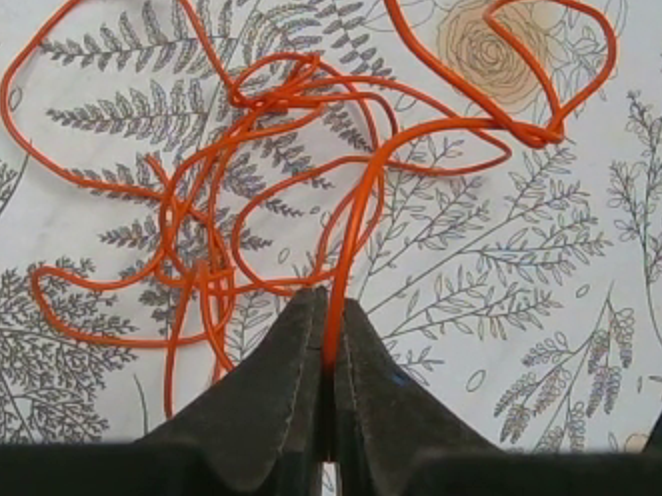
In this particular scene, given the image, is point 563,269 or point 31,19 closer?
point 31,19

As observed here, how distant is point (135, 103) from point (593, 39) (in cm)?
15.4

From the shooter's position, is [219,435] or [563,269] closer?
[219,435]

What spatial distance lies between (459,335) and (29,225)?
13.1cm

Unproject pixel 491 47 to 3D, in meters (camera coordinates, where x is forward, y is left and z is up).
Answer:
(0.255, -0.053, 0.066)

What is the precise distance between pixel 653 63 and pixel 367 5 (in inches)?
4.11

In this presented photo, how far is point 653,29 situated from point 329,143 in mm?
126

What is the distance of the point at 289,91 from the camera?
0.234 meters

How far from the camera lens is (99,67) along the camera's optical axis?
8.85 inches

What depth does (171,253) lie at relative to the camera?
0.221 metres

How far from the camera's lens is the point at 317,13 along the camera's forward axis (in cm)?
24.2

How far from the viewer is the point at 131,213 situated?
22.4 centimetres

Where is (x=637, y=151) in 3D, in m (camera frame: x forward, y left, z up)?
(0.265, -0.104, 0.033)

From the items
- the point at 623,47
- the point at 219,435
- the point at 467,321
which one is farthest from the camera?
the point at 623,47

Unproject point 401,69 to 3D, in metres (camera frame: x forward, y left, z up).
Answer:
(0.247, -0.022, 0.057)

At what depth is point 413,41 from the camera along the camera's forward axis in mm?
247

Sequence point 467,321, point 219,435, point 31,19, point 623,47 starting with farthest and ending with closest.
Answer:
point 623,47 > point 467,321 > point 31,19 > point 219,435

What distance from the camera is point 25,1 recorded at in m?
0.221

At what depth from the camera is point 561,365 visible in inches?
9.92

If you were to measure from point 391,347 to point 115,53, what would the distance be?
119 millimetres

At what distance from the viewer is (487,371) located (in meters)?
0.246

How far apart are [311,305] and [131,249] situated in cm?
10.4

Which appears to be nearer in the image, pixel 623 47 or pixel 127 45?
pixel 127 45
